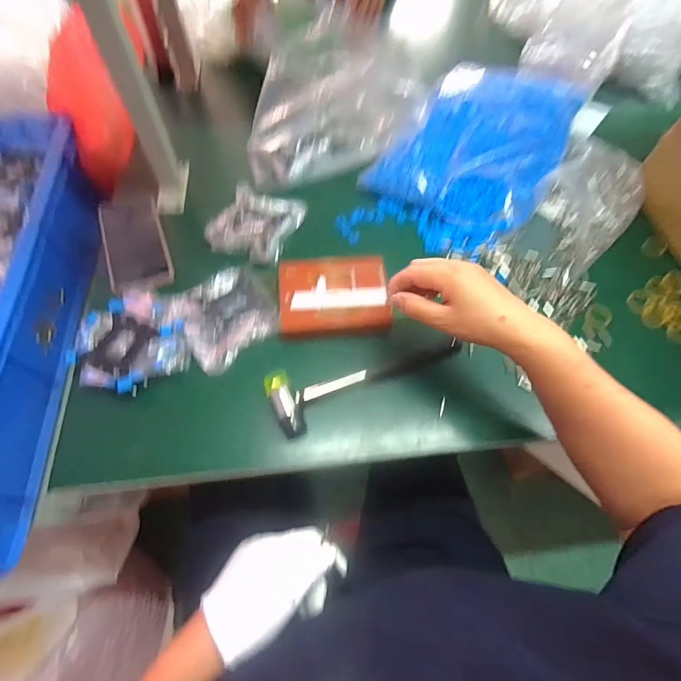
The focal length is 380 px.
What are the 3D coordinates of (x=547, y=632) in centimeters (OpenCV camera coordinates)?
(12.4, 17.5, 22.7)

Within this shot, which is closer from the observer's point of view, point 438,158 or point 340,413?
point 340,413

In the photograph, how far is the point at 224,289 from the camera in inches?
19.96

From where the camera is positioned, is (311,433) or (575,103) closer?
(311,433)

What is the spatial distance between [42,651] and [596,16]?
1.46 meters

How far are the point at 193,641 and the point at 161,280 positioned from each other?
1.307ft

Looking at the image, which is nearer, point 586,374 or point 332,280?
point 586,374

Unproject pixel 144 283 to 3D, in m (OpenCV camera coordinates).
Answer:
(-0.254, -0.074, 0.488)

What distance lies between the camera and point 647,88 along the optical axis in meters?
0.75

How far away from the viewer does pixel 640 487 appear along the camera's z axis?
32.1 centimetres

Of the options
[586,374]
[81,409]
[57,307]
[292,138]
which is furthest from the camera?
[292,138]

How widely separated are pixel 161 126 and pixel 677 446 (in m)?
0.69

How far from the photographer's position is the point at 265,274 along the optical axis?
0.52 meters

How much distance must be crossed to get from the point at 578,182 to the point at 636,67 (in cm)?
42.1

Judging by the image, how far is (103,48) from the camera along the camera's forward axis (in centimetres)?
42.3

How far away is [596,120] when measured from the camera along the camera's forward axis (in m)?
0.74

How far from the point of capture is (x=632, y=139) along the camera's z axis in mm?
710

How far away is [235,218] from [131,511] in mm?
556

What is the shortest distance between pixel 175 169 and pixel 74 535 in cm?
60.2

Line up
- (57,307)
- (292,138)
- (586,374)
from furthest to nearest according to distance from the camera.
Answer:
(292,138) → (57,307) → (586,374)

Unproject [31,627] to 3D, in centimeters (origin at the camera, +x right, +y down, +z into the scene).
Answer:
(-51.2, 47.5, 62.6)

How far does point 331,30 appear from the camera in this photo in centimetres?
67.7

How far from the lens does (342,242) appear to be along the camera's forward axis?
0.56m
